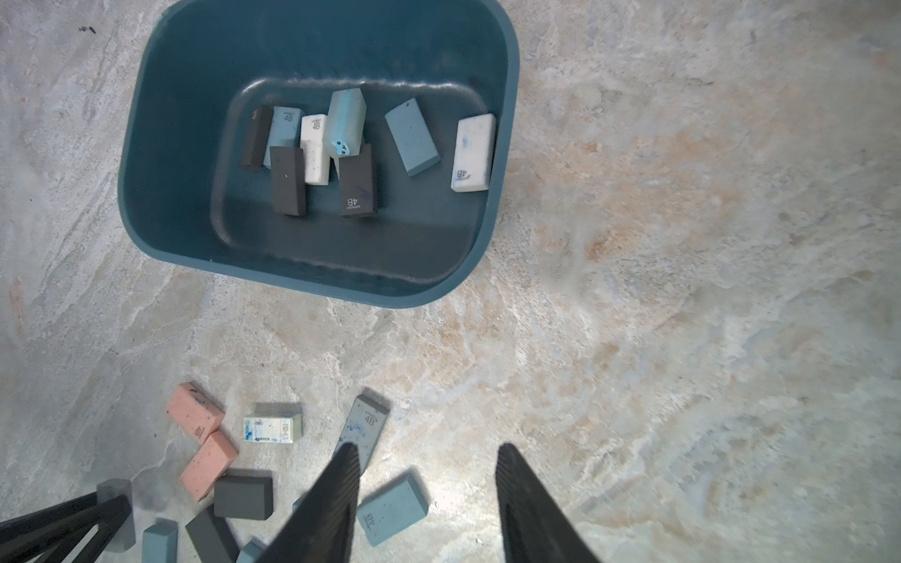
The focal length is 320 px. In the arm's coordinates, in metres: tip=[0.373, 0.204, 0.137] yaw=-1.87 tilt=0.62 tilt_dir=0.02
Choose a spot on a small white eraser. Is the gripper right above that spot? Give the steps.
Small white eraser: at (473, 155)
Where the gripper would land: (470, 386)
Offset right in the image ≈ 0.004 m
Offset up in the image ≈ 0.139 m
Image right, in the arm's axes = (cos(yaw), sin(yaw)) = (cos(-1.87), sin(-1.87)) = (-0.295, -0.956)
Image up, in the arm's axes = (-sin(yaw), cos(yaw)) = (0.956, -0.295)
Move = offset right × image right + offset up × image up = 0.004 × (-0.295, -0.956) + 0.139 × (0.956, -0.295) = (0.132, -0.045) m
Goal = tip + move = (0.373, 0.204) + (0.132, -0.045) = (0.505, 0.159) m
Length of the move = √(0.132² + (-0.045)²) = 0.139 m
Lined up (within 0.02 m)? 0.139 ≥ 0.02, so no
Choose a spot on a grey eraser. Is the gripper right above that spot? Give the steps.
Grey eraser: at (242, 499)
Where the gripper would land: (470, 386)
Offset right in the image ≈ -0.167 m
Offset up in the image ≈ -0.084 m
Image right, in the arm's axes = (cos(yaw), sin(yaw)) = (cos(-1.87), sin(-1.87)) = (-0.295, -0.956)
Image up, in the arm's axes = (-sin(yaw), cos(yaw)) = (0.956, -0.295)
Move = offset right × image right + offset up × image up = -0.167 × (-0.295, -0.956) + (-0.084) × (0.956, -0.295) = (-0.031, 0.184) m
Goal = tip + move = (0.373, 0.204) + (-0.031, 0.184) = (0.342, 0.388) m
Length of the move = √((-0.031)² + 0.184²) = 0.187 m
Lined up (within 0.02 m)? 0.187 ≥ 0.02, so no
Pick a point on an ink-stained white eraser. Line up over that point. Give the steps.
Ink-stained white eraser: at (264, 429)
Where the gripper would land: (470, 386)
Offset right in the image ≈ -0.148 m
Offset up in the image ≈ -0.034 m
Image right, in the arm's axes = (cos(yaw), sin(yaw)) = (cos(-1.87), sin(-1.87)) = (-0.295, -0.956)
Image up, in the arm's axes = (-sin(yaw), cos(yaw)) = (0.956, -0.295)
Move = offset right × image right + offset up × image up = -0.148 × (-0.295, -0.956) + (-0.034) × (0.956, -0.295) = (0.011, 0.152) m
Goal = tip + move = (0.373, 0.204) + (0.011, 0.152) = (0.384, 0.356) m
Length of the move = √(0.011² + 0.152²) = 0.152 m
Lined up before moving (within 0.02 m)? 0.152 ≥ 0.02, so no
